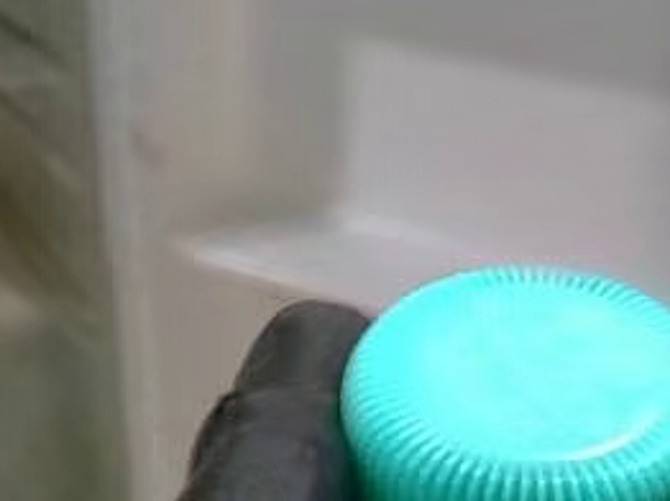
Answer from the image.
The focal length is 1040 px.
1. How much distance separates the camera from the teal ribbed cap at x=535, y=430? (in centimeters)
That's 7 centimeters.
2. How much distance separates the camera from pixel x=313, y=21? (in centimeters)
That's 53 centimeters.
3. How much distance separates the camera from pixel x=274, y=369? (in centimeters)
That's 9 centimeters.
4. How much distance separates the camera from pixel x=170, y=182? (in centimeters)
That's 55 centimeters.
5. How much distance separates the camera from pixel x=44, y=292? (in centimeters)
That's 77 centimeters.
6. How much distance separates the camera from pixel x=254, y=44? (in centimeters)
That's 55 centimeters.
